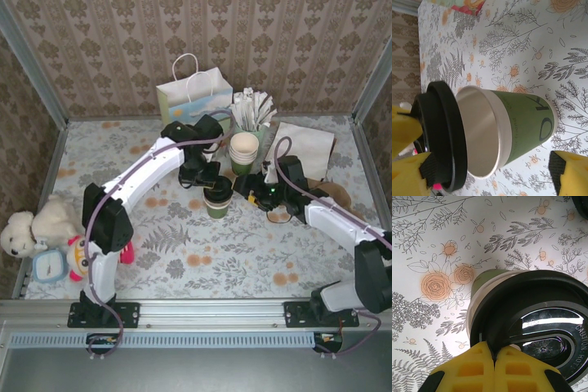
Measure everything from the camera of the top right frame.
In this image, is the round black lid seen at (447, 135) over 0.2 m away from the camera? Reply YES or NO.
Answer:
NO.
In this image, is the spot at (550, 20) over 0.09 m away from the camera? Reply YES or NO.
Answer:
YES.
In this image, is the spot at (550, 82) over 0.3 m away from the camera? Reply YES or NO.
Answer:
NO.
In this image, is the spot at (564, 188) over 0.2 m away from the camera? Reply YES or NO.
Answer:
NO.
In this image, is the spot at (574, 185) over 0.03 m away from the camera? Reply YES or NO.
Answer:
YES.
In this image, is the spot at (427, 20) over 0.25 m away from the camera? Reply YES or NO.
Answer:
YES.
